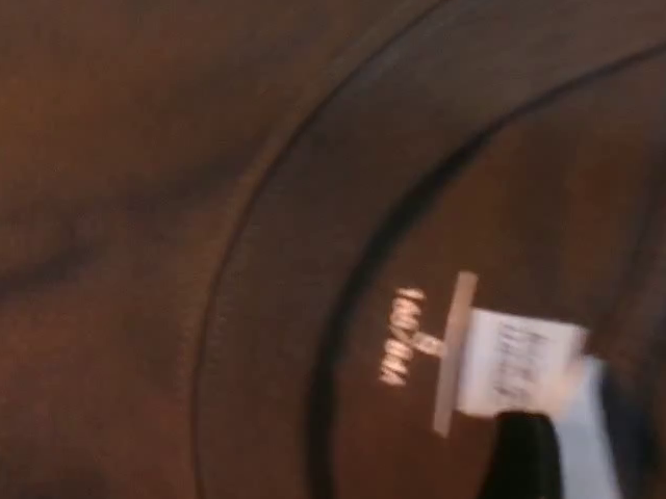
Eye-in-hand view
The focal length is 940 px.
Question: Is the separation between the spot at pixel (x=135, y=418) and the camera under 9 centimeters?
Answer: no

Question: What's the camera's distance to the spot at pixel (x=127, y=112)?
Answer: Estimated at 18.2 centimeters.

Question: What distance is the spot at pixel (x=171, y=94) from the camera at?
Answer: It's about 17.9 centimeters away.

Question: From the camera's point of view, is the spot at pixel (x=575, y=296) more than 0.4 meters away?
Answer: no

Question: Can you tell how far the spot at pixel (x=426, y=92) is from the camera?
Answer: The depth is 16.8 centimeters.

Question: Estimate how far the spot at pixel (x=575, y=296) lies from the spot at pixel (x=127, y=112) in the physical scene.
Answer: About 9.0 centimeters apart.

